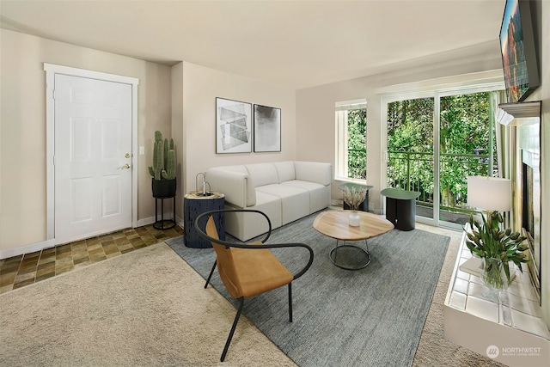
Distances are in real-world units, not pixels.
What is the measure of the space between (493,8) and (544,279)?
7.95 feet

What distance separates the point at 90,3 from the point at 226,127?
224 centimetres

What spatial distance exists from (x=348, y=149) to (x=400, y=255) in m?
2.60

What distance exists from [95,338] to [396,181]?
14.4ft

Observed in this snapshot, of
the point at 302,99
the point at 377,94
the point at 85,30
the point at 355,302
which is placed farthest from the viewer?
the point at 302,99

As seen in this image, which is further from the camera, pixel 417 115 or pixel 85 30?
pixel 417 115

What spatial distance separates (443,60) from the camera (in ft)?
11.3

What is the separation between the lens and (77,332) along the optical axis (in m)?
1.63

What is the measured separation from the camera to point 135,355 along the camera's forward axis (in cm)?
145

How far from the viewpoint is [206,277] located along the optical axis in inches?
91.0

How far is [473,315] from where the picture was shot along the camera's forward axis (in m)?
1.15

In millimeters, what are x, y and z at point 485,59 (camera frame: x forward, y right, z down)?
(3105, 2744, -1616)

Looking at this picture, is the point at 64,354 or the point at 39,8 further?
the point at 39,8

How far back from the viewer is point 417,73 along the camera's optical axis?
3713mm

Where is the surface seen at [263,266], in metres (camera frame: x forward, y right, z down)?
(1.74, -0.09, 0.61)

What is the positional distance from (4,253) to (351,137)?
17.4 feet

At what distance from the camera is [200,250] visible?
2893 millimetres

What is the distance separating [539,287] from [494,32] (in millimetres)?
2868

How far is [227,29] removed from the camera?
2.57 m

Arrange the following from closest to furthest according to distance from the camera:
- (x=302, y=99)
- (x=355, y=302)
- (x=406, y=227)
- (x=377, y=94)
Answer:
(x=355, y=302) < (x=406, y=227) < (x=377, y=94) < (x=302, y=99)

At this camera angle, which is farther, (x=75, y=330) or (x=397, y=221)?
(x=397, y=221)

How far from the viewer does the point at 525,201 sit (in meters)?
1.74

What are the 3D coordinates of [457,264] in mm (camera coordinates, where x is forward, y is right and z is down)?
(1706, 1310, 580)
